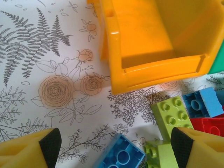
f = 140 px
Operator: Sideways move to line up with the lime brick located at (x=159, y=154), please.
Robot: right 1.7 in
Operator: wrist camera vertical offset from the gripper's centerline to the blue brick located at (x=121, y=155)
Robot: down 2.0 in
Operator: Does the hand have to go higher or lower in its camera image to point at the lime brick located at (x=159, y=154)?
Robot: down
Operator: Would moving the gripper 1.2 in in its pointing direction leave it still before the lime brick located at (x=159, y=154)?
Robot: no
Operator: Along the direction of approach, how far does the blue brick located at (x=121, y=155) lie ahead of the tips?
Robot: 0.8 in
